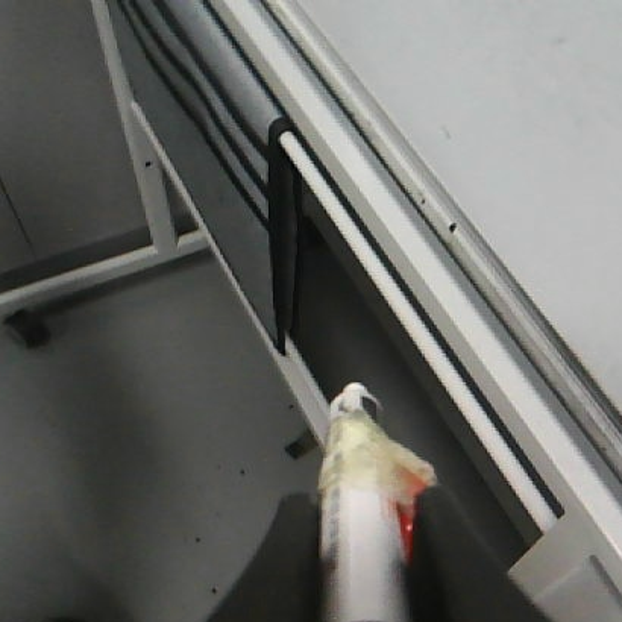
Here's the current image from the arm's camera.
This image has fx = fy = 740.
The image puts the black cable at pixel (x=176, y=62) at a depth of 61.3 cm.
